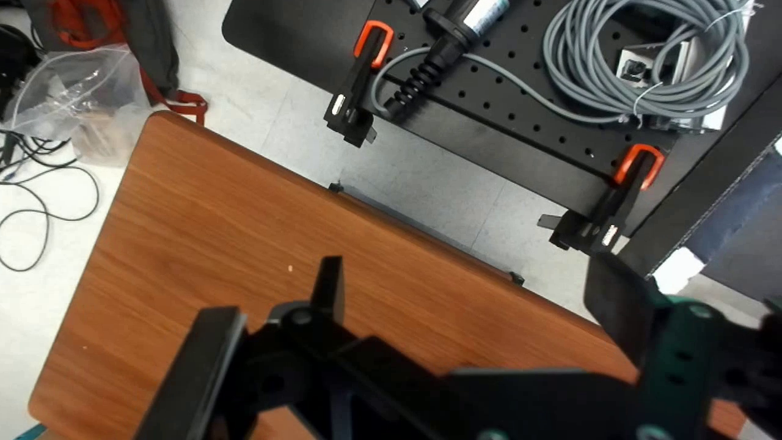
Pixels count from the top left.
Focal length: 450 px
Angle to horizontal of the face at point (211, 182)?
0 degrees
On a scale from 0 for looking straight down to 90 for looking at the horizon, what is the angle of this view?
7 degrees
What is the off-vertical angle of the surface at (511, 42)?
86 degrees
